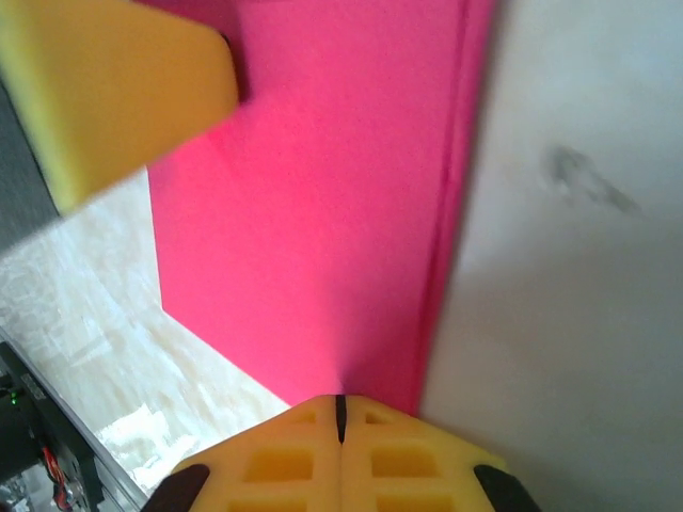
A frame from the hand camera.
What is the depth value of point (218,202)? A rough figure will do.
10 cm from the camera.
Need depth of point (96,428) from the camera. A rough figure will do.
Roughly 26 cm from the viewpoint.
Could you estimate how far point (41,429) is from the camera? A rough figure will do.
Approximately 32 cm.
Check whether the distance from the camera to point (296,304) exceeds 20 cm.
No
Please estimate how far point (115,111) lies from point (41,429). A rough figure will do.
Around 36 cm.
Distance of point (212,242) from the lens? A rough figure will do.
Maybe 11 cm.
